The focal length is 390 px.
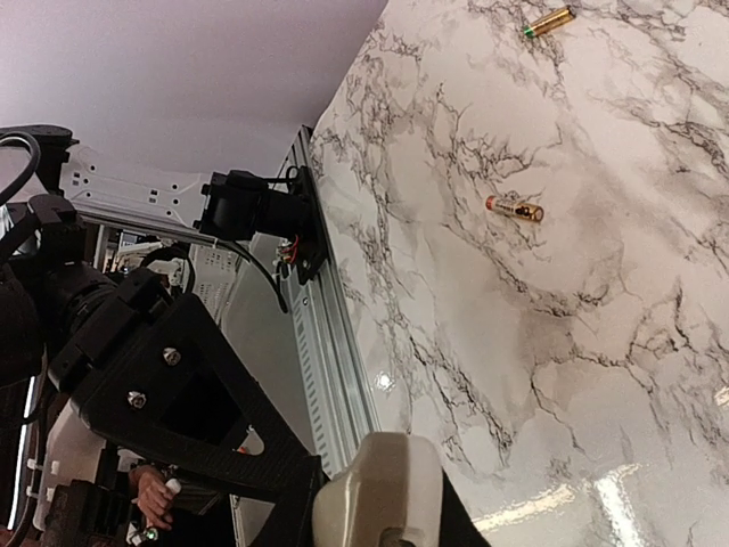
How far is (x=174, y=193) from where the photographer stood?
43.1 centimetres

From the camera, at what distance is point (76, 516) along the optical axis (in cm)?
11.0

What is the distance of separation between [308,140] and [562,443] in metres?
0.583

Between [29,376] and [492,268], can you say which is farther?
[492,268]

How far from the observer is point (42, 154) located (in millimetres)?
343

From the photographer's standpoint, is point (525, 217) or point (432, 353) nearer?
point (525, 217)

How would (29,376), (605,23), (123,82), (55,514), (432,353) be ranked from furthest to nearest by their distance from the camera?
1. (123,82)
2. (432,353)
3. (605,23)
4. (29,376)
5. (55,514)

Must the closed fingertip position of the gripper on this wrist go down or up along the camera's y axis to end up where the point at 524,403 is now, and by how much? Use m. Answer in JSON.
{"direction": "down", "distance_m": 0.026}

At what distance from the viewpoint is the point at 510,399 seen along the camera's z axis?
0.704 ft

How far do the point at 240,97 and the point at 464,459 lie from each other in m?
0.613

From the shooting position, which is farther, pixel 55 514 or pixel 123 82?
pixel 123 82

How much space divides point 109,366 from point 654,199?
25.4 centimetres

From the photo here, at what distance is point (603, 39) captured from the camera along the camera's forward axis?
18.5 cm

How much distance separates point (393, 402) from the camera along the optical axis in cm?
31.3

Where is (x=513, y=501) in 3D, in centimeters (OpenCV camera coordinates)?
(9.3, 13.7, 19.2)

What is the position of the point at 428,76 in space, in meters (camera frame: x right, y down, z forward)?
(0.072, -0.191, 0.351)

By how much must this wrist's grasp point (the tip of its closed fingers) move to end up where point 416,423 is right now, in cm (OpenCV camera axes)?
(4.4, 6.6, 19.0)

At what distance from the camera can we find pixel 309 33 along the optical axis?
535mm

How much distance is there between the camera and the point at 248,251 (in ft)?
2.603

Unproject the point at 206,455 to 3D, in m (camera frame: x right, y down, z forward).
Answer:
(-0.049, 0.061, 0.114)

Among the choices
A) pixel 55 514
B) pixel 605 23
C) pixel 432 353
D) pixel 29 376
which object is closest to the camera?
pixel 55 514

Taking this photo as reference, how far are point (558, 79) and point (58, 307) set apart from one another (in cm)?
33.1

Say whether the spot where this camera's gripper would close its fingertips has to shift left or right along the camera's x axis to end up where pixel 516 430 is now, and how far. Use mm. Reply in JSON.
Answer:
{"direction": "right", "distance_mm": 93}

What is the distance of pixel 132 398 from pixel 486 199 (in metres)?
0.231

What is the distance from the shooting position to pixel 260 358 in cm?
63.6

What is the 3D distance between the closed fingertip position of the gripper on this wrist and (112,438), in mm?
88

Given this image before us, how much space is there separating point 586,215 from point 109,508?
281 millimetres
